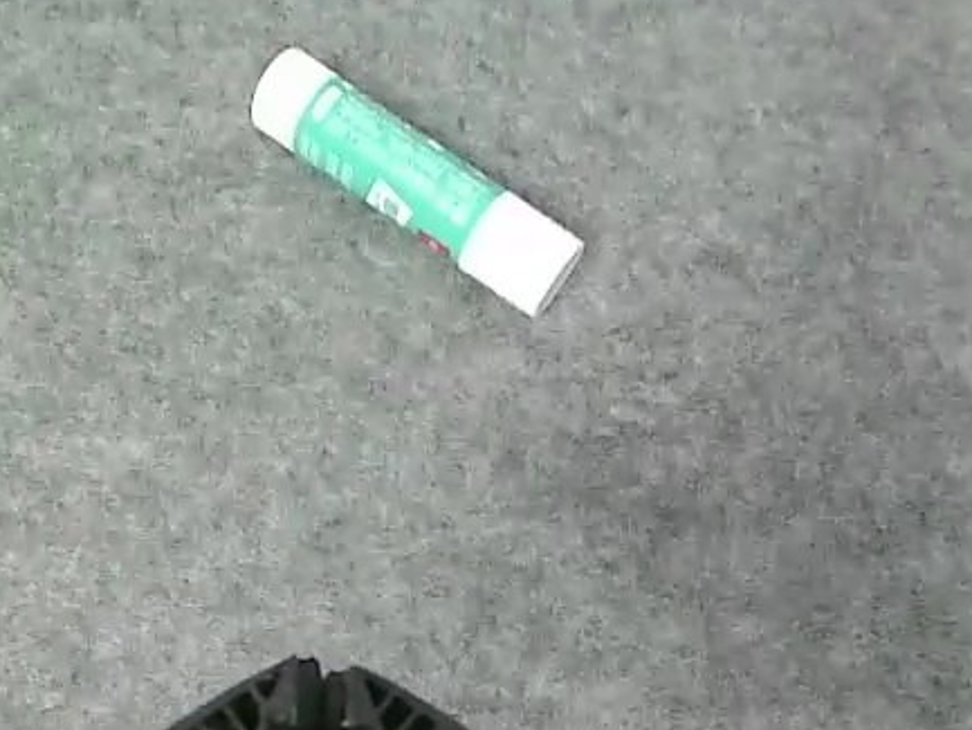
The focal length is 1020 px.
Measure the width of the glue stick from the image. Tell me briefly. Close to 1.9 cm.
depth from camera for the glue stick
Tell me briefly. Roughly 23.3 cm from the viewpoint.
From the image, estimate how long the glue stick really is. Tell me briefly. around 8.7 cm
